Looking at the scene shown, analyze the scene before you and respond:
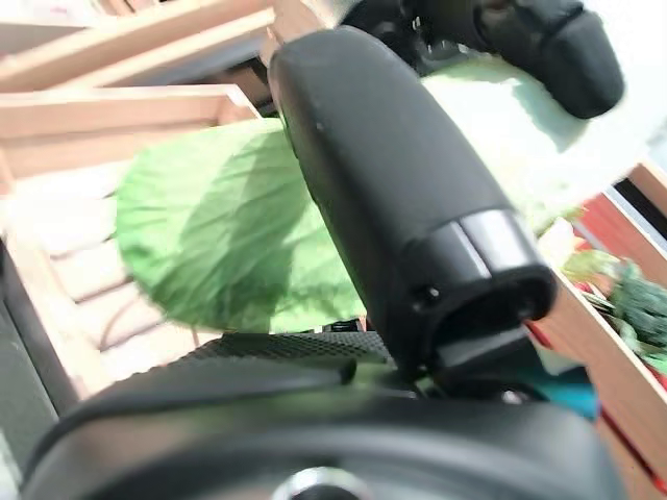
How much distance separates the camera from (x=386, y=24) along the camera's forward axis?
0.190 metres

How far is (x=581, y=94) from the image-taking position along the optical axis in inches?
4.85

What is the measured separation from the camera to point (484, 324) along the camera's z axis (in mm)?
58

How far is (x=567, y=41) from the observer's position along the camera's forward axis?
11.9cm

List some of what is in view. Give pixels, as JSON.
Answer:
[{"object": "leaf", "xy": [219, 239]}]

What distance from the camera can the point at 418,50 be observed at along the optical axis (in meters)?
0.193
